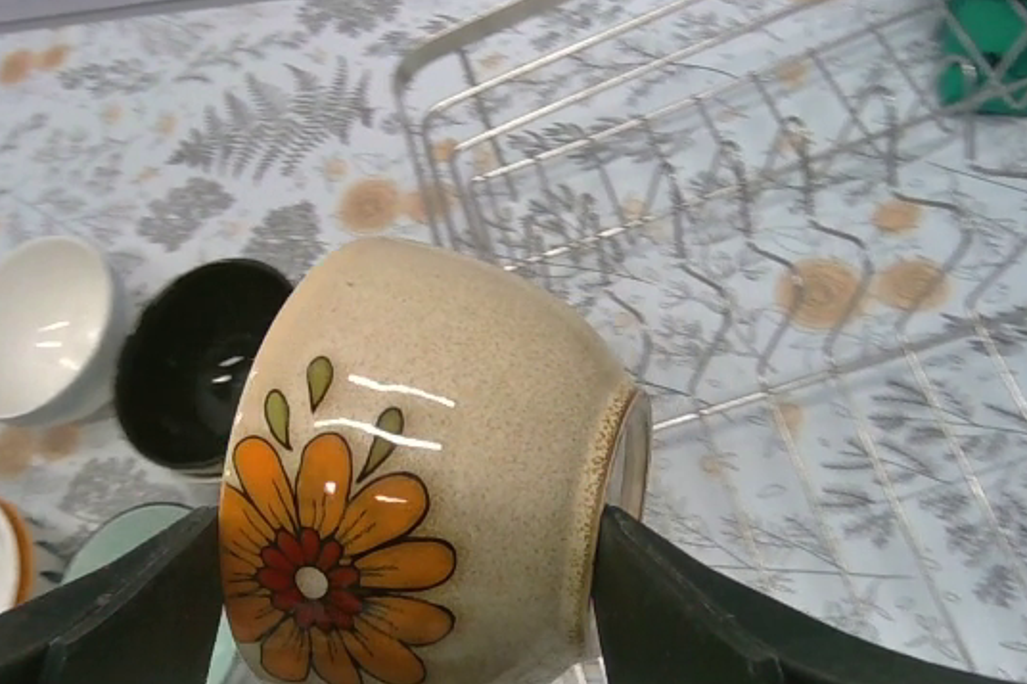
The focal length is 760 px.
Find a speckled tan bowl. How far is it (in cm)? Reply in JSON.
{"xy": [439, 430], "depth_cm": 12.4}
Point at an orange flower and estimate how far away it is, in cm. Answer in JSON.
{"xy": [320, 558], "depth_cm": 12.7}
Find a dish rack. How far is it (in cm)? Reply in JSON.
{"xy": [711, 150], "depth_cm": 41.2}
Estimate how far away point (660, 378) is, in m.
0.38
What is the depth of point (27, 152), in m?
0.59
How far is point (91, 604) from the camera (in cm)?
9.3
